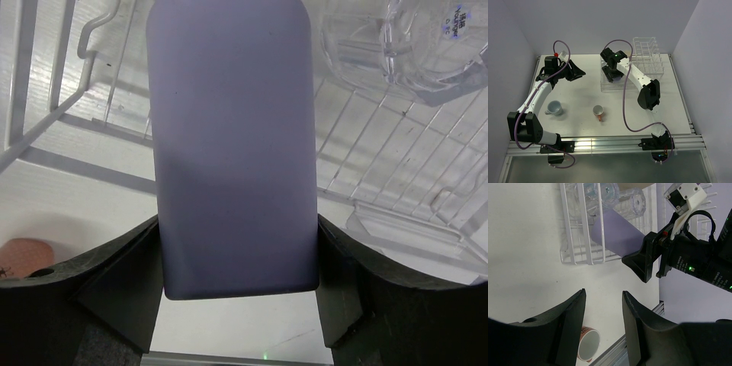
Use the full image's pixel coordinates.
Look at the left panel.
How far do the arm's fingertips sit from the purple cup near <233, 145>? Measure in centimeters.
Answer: about 5.5 centimeters
